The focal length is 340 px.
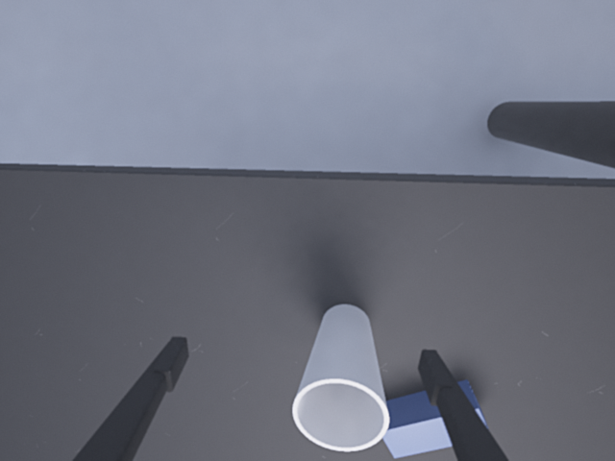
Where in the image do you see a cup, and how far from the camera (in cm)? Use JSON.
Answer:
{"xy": [336, 402], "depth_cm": 30.4}

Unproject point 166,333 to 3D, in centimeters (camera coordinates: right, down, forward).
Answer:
(-16.9, 12.4, 40.5)

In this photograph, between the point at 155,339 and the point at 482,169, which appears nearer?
the point at 155,339

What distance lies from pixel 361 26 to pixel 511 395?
826 mm

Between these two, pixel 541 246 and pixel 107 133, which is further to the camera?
pixel 107 133

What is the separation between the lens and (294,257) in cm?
34.4

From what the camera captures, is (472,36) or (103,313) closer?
(103,313)

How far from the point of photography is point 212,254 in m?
0.357

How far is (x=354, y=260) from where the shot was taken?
335 mm

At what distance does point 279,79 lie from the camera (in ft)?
2.945

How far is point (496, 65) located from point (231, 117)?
2.262 ft

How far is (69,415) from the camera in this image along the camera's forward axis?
19.14 inches

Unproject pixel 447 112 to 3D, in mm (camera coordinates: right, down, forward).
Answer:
(359, -302, 867)

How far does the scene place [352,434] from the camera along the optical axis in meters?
0.276

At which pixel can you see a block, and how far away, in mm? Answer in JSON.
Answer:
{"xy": [419, 424], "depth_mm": 348}

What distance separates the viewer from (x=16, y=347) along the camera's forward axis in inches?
17.78

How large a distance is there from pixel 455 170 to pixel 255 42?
627 mm

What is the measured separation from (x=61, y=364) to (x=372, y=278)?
430 mm

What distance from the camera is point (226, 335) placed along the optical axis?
0.392 metres
